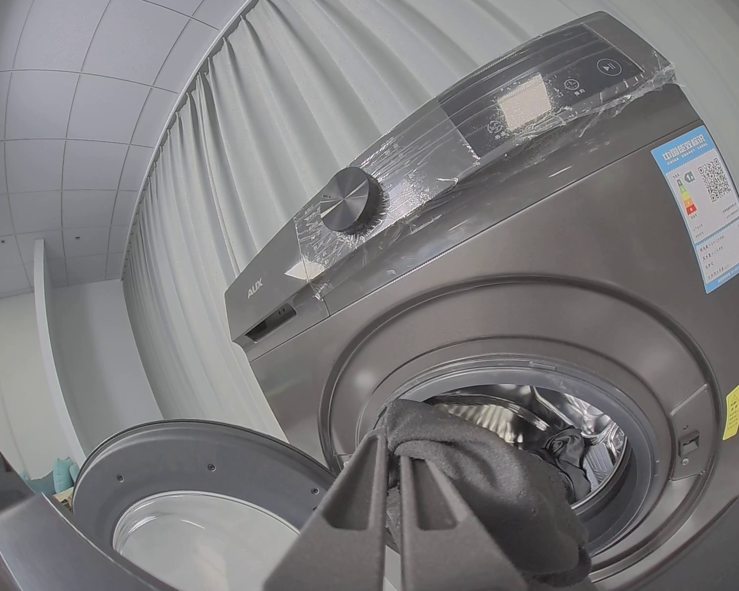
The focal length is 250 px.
How far do you reckon the surface at (171, 216) is from the surface at (256, 98) (cm)?

119.8

Which object lies further away from the lens, the surface at (613, 349) or the surface at (364, 356)?

surface at (364, 356)

Identify the one closer to the camera: the surface at (379, 351) or the surface at (256, 98).

surface at (379, 351)

Work out how far the surface at (609, 316) is from the surface at (364, 356). Measure in cm.

22.2

Tell me the distance from the viewpoint to the surface at (609, 316). Measure in cm.

13.6

I want to know how far the surface at (156, 331) is from the camera. Measure in cm.

225.4

